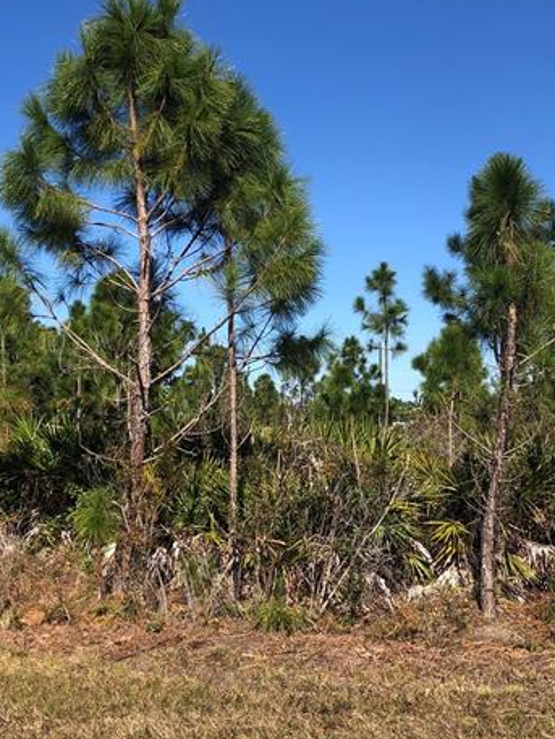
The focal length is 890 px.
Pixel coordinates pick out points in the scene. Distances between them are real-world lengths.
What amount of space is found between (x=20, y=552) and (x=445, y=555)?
17.1ft

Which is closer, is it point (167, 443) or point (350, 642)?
point (350, 642)

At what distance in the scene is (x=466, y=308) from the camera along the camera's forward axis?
9.81 metres

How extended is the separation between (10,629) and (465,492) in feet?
17.7

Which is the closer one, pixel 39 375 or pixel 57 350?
pixel 57 350

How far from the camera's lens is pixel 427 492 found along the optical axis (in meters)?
10.7

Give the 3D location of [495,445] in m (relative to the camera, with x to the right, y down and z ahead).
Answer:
(2.34, 0.82, 9.76)

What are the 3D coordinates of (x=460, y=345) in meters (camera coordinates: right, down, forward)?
(3.67, -0.48, 18.34)

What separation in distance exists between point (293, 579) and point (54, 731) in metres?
4.76

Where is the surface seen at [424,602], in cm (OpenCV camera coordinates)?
(160, 255, 983)

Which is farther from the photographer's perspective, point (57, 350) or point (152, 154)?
point (57, 350)

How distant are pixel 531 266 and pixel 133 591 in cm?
550

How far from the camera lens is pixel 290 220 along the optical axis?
32.4 feet

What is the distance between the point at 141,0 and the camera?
1014 centimetres

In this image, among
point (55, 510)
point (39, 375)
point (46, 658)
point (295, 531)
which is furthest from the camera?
point (39, 375)

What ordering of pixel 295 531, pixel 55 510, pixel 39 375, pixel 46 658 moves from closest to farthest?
pixel 46 658 < pixel 295 531 < pixel 55 510 < pixel 39 375

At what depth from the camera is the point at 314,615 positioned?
9445 mm

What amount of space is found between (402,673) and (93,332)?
8.37 meters

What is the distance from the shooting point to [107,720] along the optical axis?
19.0 feet

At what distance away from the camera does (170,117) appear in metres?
10.3

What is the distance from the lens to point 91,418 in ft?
42.0

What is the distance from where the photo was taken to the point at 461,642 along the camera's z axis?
27.9 ft

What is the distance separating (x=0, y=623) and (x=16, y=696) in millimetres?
3055
